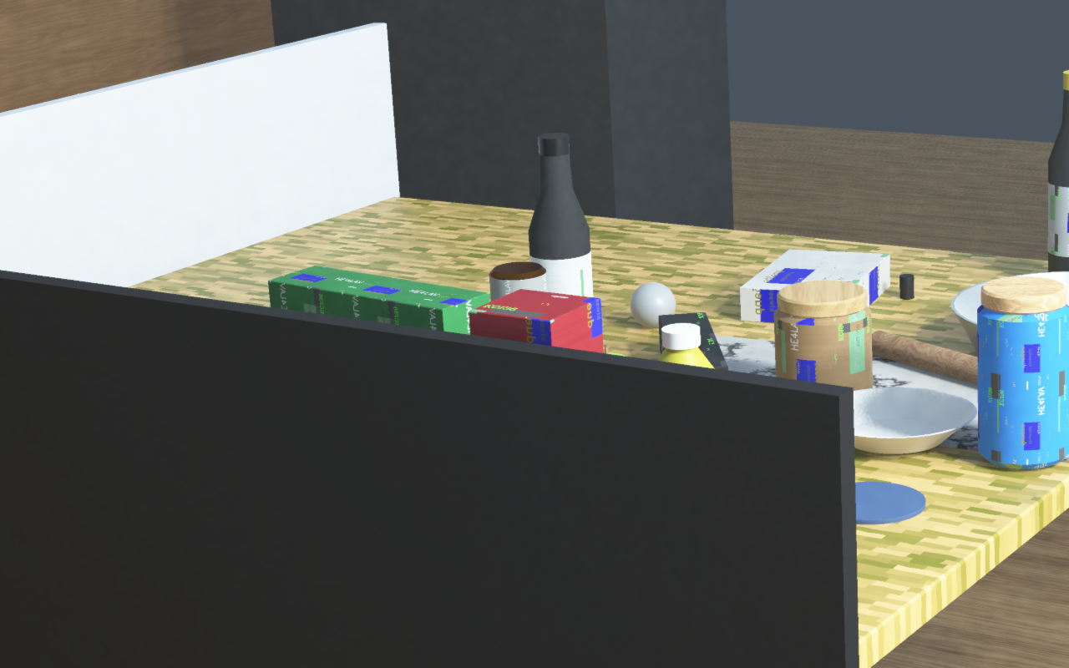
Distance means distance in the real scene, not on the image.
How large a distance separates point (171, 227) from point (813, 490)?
137.4 cm

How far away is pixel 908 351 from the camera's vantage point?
217.7cm

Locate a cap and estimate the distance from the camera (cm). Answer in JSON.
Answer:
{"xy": [906, 286], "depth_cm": 242.7}

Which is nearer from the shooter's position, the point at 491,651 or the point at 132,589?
the point at 491,651

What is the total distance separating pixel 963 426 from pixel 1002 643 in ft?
4.98

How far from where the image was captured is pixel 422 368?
170.3cm

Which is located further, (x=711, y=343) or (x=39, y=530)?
(x=711, y=343)

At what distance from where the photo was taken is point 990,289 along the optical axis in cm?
188.5

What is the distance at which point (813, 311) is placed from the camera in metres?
2.04

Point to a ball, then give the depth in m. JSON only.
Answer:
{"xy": [651, 303], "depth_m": 2.357}

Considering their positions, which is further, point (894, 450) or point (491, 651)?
point (894, 450)

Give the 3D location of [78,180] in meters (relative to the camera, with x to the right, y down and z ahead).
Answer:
(-0.518, -0.174, 2.604)

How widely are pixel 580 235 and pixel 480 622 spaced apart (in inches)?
22.85

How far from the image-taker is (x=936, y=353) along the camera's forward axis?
215.0 centimetres

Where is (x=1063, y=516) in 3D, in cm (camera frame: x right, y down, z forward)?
(89.0, 30.7, 385.3)

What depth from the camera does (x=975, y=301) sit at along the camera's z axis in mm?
2277

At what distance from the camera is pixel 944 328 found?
2319mm

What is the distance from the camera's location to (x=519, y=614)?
1.71m

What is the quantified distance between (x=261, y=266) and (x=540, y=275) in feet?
2.37
